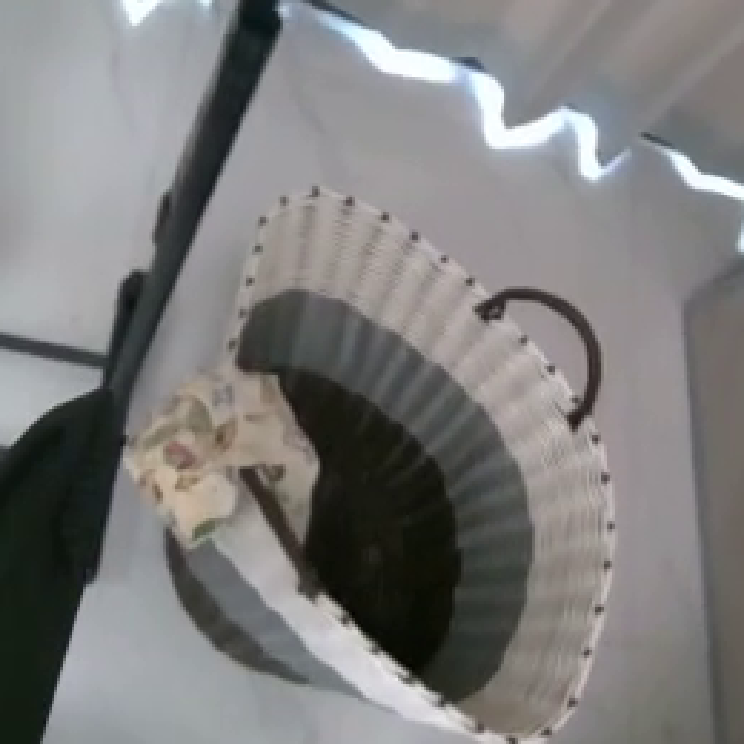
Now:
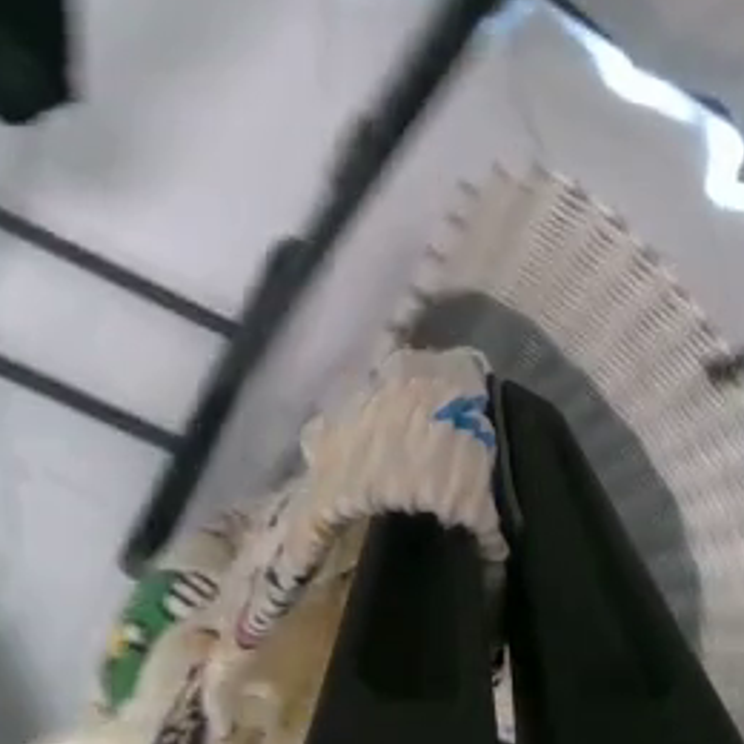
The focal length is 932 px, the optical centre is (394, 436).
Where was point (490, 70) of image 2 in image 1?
[270, 76]
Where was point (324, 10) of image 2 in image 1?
[111, 59]
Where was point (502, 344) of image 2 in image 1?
[325, 325]
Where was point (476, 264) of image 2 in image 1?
[286, 271]
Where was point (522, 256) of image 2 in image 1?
[322, 256]
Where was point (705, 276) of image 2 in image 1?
[496, 209]
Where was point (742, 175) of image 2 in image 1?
[507, 120]
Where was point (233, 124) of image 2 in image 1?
[58, 183]
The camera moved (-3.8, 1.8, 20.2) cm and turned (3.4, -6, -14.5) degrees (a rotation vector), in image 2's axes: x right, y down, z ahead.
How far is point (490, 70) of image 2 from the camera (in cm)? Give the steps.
Same point in image 1: (270, 76)
Lens distortion: small
Corrected for the turn = (270, 76) rotated by (-3.4, 6, 14.5) degrees = (454, 132)
Disparity in y = 132 - 70 = 62 px
Pixels from centre = 132 - 436 = -304 px
Depth = (focal length · move down - pixels from centre · move ahead) / disparity = (932 · 1.8 - (-304) · 20.2) / 62 = (1677.6 - (-6140.8)) / 62 = 7818.4 / 62 = 126.1 cm
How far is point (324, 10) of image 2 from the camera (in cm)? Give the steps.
Same point in image 1: (111, 59)
Lens distortion: small
Corrected for the turn = (111, 59) rotated by (-3.4, 6, 14.5) degrees = (310, 84)
Disparity in y = 84 - 10 = 74 px
Pixels from centre = 84 - 436 = -352 px
Depth = (focal length · move down - pixels from centre · move ahead) / disparity = (932 · 1.8 - (-352) · 20.2) / 74 = (1677.6 - (-7110.4)) / 74 = 8788 / 74 = 118.8 cm
